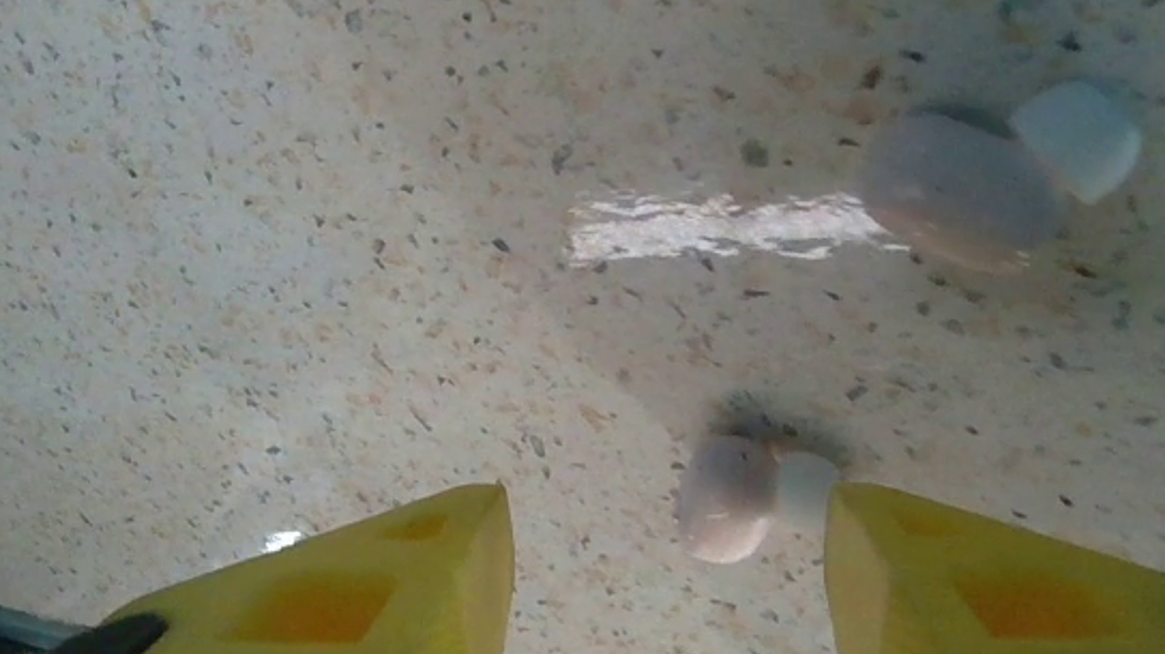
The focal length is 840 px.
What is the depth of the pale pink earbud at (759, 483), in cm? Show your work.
Actual span ≈ 1.7 cm
Edge pixels: (749, 555), (766, 442)
Apparent span = √((766 - 749)² + (555 - 442)²) = 114 px
Depth = focal length × actual span / apparent span = 840 × 1.7 / 114 = 12.5 cm
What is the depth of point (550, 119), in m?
0.117
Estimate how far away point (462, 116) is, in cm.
12.2
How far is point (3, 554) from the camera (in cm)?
32.2
